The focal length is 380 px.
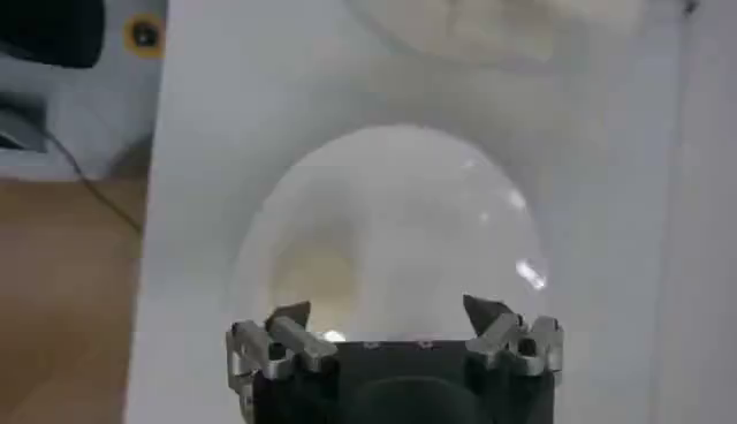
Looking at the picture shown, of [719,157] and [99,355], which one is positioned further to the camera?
[99,355]

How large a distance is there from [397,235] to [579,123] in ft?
0.865

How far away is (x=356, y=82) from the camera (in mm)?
357

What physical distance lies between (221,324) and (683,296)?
546 millimetres

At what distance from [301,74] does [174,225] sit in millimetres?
173

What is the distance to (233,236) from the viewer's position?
328 mm

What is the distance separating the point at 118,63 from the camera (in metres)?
0.741

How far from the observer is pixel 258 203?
33.3 centimetres

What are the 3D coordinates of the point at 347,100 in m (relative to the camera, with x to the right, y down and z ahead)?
(-0.023, -0.110, 0.355)

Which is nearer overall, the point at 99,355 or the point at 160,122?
the point at 160,122

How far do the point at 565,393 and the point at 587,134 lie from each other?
0.310m

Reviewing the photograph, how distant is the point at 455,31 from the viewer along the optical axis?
38.4 centimetres

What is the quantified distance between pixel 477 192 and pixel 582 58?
0.220 metres

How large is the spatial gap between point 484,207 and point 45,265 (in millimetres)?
1060

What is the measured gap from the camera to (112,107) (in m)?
0.750

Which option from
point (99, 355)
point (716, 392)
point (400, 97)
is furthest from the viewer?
point (99, 355)

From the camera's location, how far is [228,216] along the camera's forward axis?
32.7 centimetres

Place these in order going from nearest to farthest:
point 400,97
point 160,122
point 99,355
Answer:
point 160,122 → point 400,97 → point 99,355

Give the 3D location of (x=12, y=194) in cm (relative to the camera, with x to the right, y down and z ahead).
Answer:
(-84.4, -5.5, 87.3)

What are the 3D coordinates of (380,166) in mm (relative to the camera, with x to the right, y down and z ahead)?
(9, -48, 354)

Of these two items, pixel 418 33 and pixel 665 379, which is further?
pixel 665 379

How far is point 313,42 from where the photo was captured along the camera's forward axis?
1.128 feet

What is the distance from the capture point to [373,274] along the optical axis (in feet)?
1.196
